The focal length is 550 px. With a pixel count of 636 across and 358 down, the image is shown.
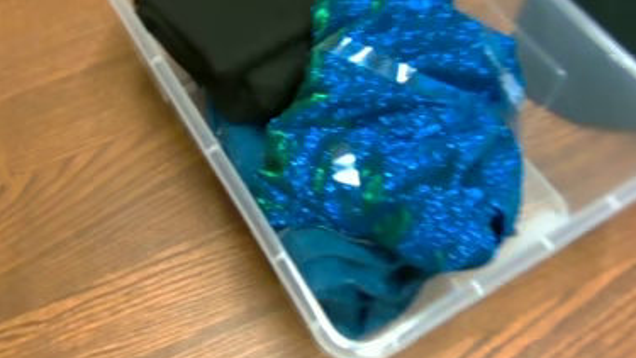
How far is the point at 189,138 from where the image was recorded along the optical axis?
1.603 ft

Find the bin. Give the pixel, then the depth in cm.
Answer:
[350, 350], 28.3 cm

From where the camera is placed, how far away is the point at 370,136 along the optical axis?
1.133ft

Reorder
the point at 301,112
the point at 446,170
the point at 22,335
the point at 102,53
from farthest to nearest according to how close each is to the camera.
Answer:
1. the point at 102,53
2. the point at 22,335
3. the point at 301,112
4. the point at 446,170

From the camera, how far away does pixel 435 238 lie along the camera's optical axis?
12.19 inches

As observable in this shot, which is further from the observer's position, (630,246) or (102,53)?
(102,53)

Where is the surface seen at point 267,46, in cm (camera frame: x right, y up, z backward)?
(-3.5, 9.0, -37.9)

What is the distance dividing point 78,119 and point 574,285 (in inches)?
17.51

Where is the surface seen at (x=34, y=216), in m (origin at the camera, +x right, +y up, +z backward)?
(-0.240, -0.031, -0.442)

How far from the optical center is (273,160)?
355 millimetres

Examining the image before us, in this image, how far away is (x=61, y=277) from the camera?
0.420 metres

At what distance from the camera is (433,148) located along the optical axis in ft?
1.103

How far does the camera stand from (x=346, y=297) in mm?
324

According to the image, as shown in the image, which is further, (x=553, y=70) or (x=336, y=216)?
(x=553, y=70)

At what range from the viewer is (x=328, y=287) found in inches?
12.36

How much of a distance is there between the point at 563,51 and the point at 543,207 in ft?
0.423

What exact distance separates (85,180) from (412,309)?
0.299 metres

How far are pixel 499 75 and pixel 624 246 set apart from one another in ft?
0.661
